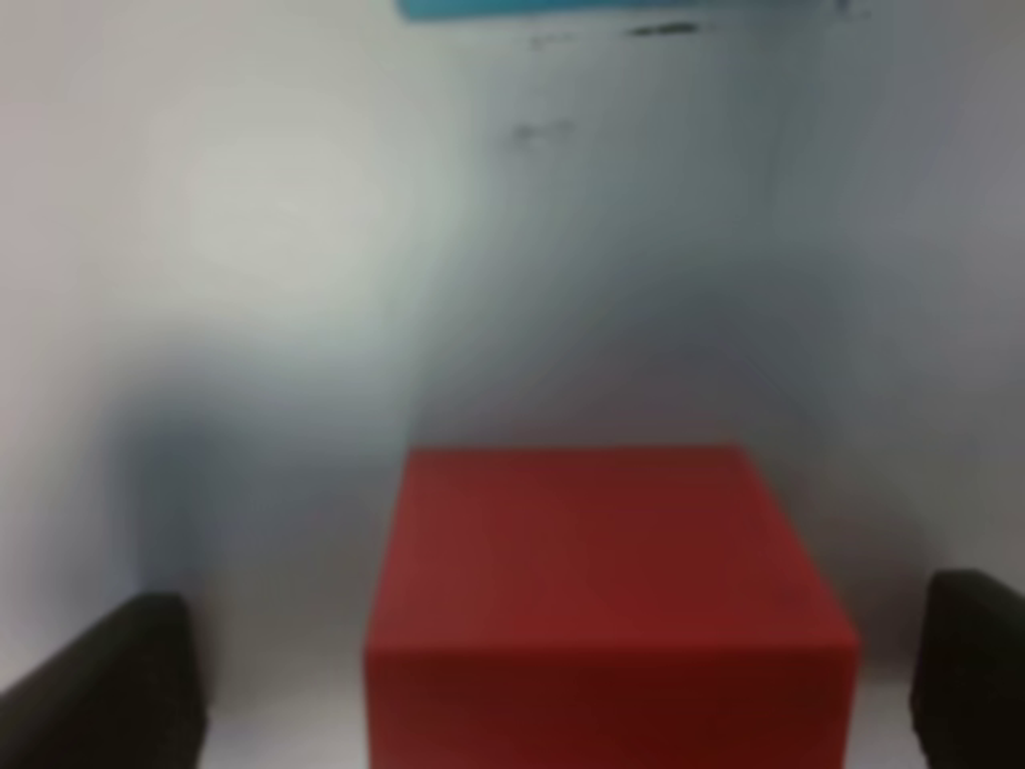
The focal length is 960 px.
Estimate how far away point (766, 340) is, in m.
0.118
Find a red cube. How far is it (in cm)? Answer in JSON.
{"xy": [609, 603], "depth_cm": 8.7}
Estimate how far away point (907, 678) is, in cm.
13.3
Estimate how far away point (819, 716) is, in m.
0.084
